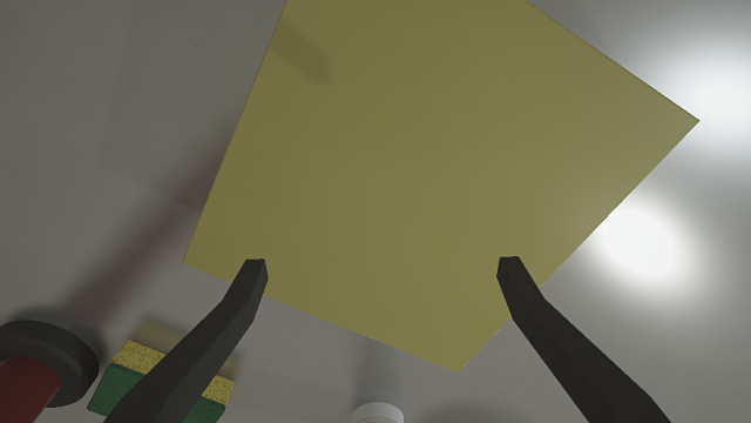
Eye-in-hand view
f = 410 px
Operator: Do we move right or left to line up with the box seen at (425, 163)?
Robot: Right.
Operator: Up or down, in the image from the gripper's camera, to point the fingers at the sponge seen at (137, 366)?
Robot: Down.
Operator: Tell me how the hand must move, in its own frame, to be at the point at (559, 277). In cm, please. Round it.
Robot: 14cm to the right, 11cm down, 12cm forward.
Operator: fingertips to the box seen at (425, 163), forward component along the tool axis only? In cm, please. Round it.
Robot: 7cm.
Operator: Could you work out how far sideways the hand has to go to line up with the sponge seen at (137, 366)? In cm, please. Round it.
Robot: 20cm to the left.
